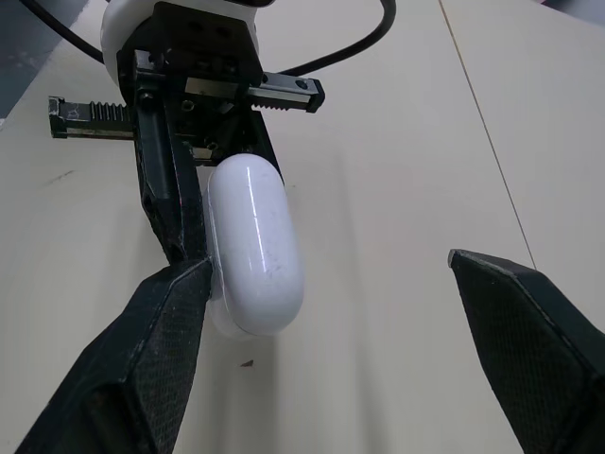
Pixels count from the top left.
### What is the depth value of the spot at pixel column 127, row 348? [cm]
6.1 centimeters

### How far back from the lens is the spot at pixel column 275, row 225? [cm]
10.7 centimeters

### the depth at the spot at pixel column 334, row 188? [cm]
27.4 centimeters

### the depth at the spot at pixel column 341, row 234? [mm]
255 millimeters

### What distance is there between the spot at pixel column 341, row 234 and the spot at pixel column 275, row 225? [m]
0.152 meters

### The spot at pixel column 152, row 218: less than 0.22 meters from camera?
yes

